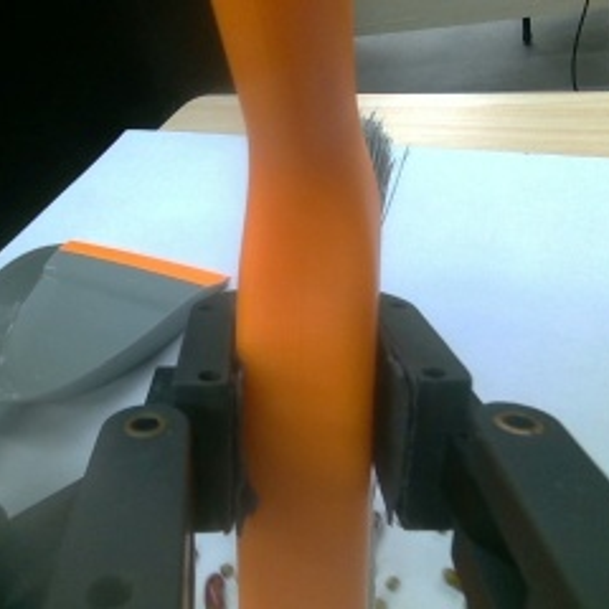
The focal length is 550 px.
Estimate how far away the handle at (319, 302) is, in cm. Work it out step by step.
True size: about 2.2 cm
Edges: (236, 306), (377, 300)
Size in the image = sqrt((377 - 236)^2 + (306 - 300)^2) = 141 px
Depth = focal length * true size / size in the image = 550 * 2.2 / 141 = 8.6 cm
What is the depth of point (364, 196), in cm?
8.1
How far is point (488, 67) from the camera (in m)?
1.57
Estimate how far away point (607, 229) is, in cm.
28.4
